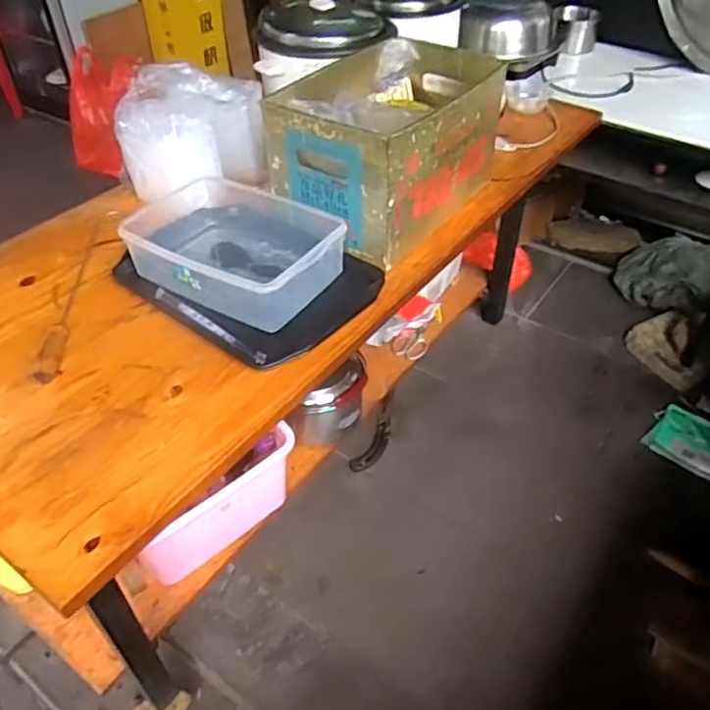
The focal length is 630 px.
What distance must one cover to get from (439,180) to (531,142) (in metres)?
0.478

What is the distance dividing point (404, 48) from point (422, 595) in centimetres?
117.0

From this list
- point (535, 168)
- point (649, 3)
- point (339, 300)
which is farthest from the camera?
point (649, 3)

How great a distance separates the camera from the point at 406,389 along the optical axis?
1.839 meters

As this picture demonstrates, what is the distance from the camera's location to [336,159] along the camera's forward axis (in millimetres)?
991

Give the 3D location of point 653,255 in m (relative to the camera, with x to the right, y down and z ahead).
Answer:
(0.973, -0.324, 2.055)

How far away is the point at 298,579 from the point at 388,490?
362 millimetres

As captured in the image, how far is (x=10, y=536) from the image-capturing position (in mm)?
716

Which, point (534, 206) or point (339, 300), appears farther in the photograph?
point (534, 206)

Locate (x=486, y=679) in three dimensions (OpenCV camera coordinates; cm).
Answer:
(26.7, 65.6, 127.7)

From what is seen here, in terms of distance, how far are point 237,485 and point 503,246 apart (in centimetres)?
106.1

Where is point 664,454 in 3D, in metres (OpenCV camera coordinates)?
(0.808, 0.260, 1.646)

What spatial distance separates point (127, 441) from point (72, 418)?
0.093 metres

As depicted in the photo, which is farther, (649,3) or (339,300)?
(649,3)

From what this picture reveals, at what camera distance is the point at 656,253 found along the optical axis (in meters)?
2.051

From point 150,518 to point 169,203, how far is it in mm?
620

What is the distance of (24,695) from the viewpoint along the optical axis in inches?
51.58

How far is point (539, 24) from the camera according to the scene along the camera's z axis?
5.488ft

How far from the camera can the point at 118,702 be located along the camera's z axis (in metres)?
1.287

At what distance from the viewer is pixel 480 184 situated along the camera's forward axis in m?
1.220

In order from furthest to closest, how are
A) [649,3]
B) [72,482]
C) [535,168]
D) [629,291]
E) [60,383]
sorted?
[629,291] → [649,3] → [535,168] → [60,383] → [72,482]

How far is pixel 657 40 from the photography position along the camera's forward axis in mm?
1797

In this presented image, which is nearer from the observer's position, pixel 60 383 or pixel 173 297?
pixel 60 383
